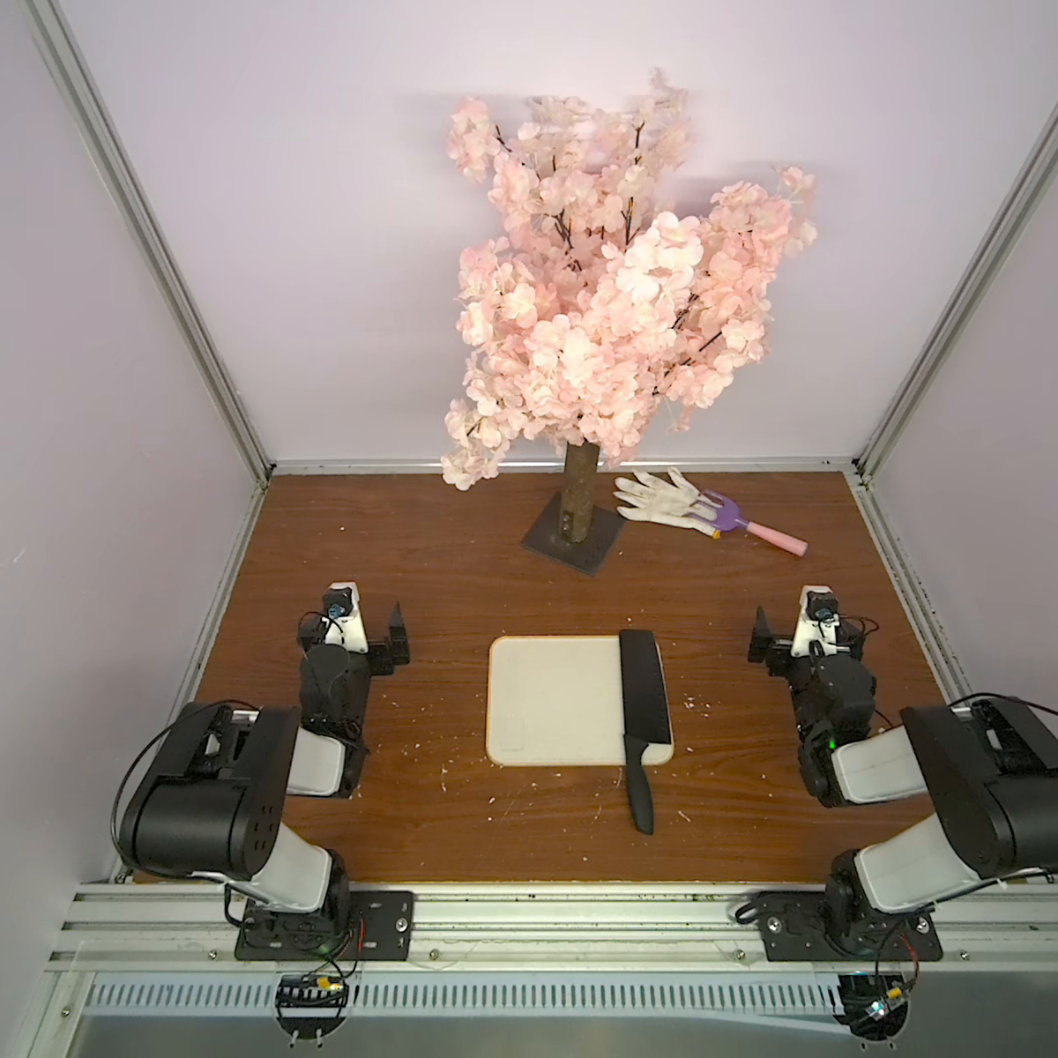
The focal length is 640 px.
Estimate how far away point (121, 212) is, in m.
0.868
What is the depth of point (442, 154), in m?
0.711
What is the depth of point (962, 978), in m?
0.718
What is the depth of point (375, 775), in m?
0.882
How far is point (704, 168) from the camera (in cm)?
83.1
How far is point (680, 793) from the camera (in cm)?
84.6
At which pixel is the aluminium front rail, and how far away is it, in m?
(1031, 925), 0.758 m
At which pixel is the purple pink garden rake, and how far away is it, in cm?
(729, 517), 113.6 cm
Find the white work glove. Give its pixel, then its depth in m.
(642, 495), 1.187 m
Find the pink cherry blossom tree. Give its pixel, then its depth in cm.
(593, 310), 61.7 cm
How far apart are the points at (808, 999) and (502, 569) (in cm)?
69.1
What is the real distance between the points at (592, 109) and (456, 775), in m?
0.874
